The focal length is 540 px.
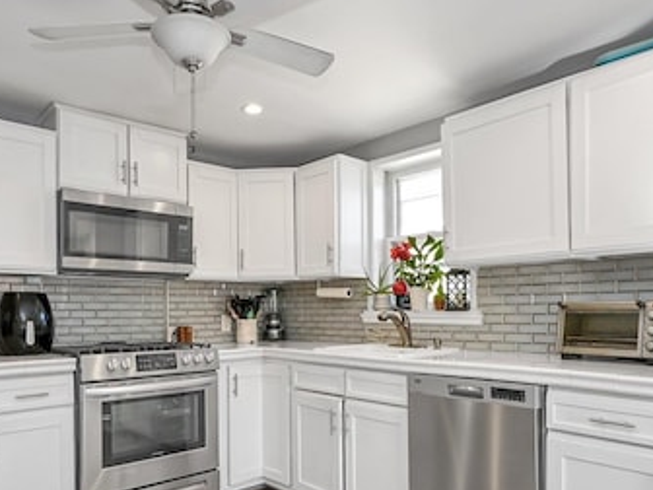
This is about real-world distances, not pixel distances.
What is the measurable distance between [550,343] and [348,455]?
1.25 m

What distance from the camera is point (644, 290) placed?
2560mm

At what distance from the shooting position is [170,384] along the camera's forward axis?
3013mm

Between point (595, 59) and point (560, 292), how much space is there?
1141 mm

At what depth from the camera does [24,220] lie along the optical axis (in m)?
2.92

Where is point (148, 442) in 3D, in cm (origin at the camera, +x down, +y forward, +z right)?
(113, 291, -102)

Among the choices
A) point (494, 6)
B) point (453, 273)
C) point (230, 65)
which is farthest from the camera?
point (453, 273)

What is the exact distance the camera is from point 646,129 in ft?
7.62

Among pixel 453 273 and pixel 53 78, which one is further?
pixel 453 273

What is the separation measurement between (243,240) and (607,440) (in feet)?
8.71

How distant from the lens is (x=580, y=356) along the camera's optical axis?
252cm

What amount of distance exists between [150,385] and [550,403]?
6.78 ft

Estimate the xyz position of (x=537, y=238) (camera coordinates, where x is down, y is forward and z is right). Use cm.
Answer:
(-2, 264, 100)

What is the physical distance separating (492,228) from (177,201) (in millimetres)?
1984

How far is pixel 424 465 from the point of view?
2536 millimetres

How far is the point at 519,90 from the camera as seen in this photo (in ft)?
10.3

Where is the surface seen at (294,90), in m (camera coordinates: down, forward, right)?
(-0.84, 3.11, -0.19)

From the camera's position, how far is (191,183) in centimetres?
373

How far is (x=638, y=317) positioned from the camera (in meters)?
2.33

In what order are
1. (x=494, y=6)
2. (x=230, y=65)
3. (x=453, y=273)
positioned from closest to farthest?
(x=494, y=6), (x=230, y=65), (x=453, y=273)

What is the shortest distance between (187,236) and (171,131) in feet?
2.28

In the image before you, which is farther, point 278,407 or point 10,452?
point 278,407

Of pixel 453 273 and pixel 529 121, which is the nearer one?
pixel 529 121
